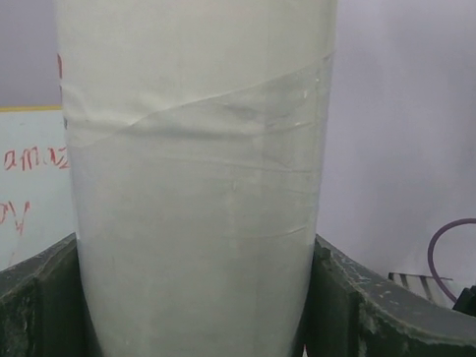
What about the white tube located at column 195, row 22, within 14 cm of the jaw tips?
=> yes
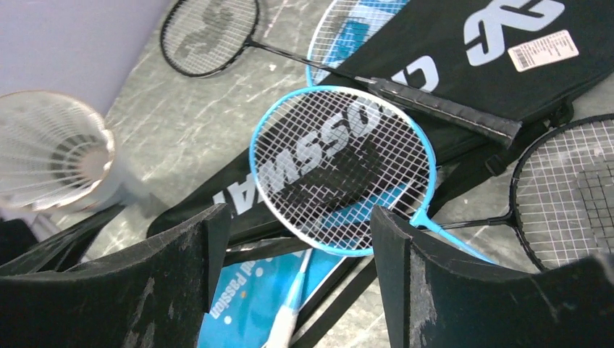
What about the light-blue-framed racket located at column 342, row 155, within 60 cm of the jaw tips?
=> yes
